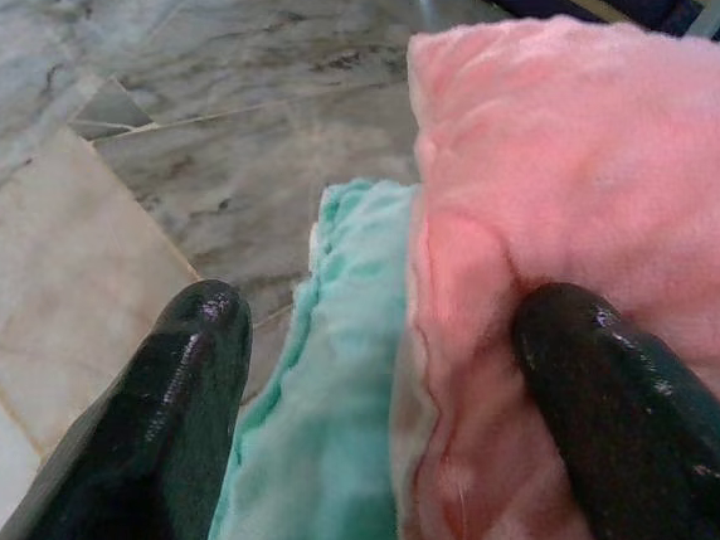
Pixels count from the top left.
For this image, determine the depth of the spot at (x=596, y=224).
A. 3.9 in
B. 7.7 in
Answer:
A.
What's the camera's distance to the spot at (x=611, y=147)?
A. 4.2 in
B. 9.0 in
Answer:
A.
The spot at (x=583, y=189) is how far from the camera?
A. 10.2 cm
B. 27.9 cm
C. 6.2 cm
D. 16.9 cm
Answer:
A.
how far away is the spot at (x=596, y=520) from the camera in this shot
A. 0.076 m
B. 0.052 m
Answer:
A.
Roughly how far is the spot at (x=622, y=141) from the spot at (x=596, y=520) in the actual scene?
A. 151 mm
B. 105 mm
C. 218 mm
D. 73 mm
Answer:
D.
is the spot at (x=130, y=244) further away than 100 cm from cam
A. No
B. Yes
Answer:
A.
